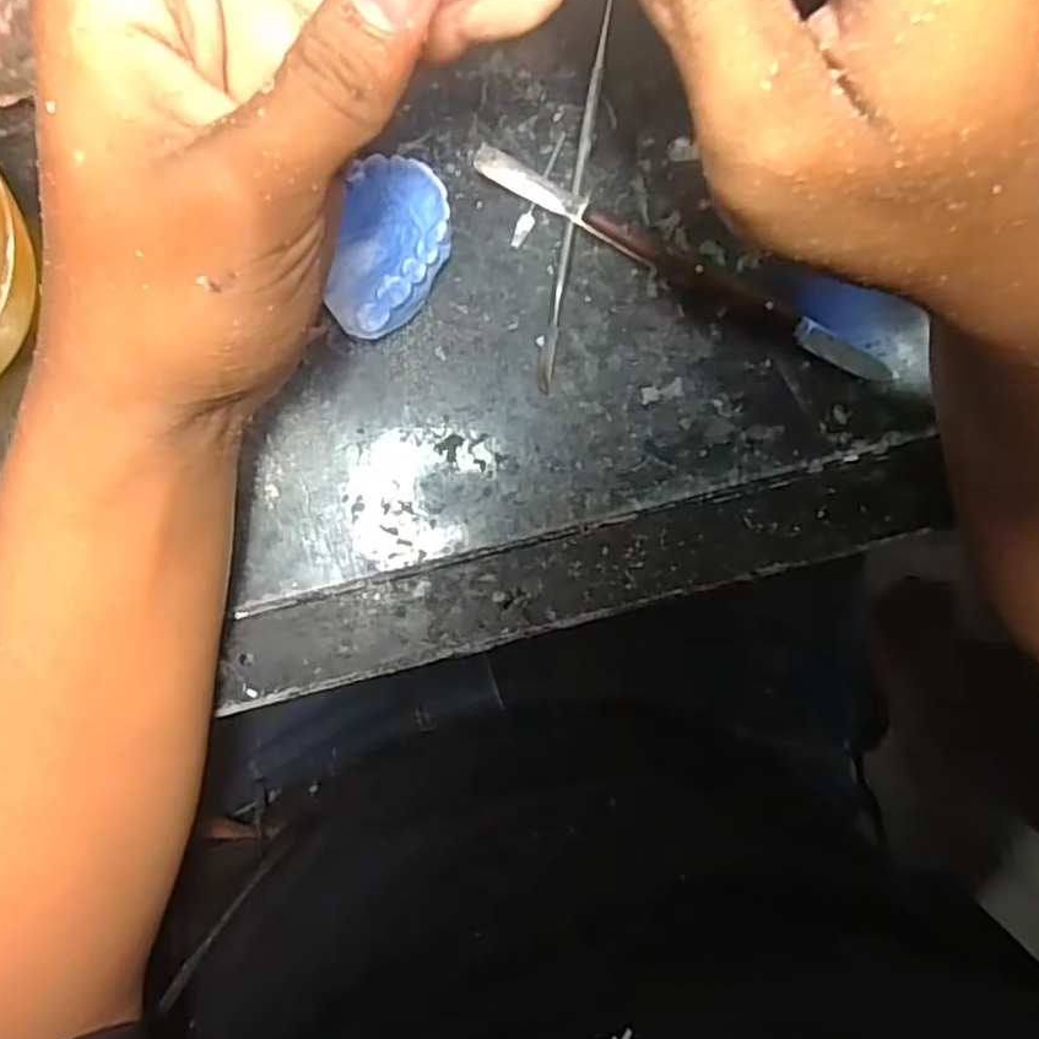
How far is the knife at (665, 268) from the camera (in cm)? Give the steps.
Edges: (472, 159), (886, 380)
True size across the line of sight ≈ 17.6 cm
Apparent size = sqrt((886 - 472)^2 + (380 - 159)^2) = 469 px
Focal length ≈ 810 px
Depth = focal length * true size / apparent size = 810 * 17.6 / 469 = 30.4 cm
